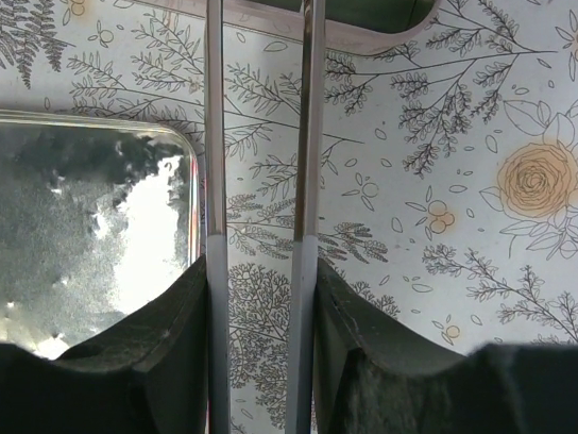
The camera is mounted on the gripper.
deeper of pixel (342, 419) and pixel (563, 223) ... pixel (563, 223)
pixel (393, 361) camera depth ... 6.9 cm
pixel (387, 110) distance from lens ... 23.5 cm
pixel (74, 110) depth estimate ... 23.8 cm
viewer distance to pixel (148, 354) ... 7.2 cm
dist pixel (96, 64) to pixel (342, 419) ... 21.6 cm
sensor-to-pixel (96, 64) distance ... 23.2 cm
